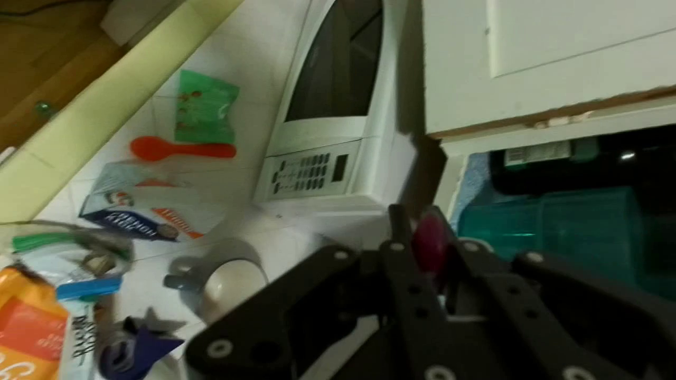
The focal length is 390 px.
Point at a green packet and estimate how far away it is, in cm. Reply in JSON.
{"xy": [206, 106], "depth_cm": 56.5}
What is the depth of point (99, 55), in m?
1.338
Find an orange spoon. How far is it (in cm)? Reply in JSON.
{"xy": [182, 149], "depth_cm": 55.0}
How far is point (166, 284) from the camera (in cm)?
48.0
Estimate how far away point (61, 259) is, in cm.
39.3
